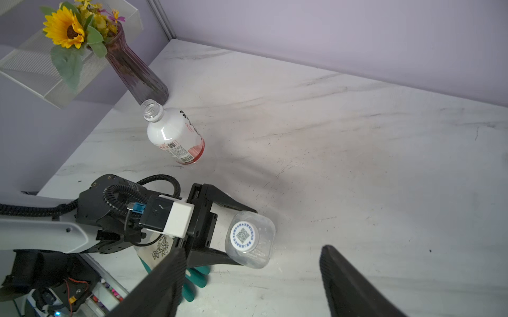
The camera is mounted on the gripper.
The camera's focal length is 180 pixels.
[request] Would you mind estimating how wide the white bottle cap seen at (244, 236) is, in centimetres? Number only.
[reply] 3.2
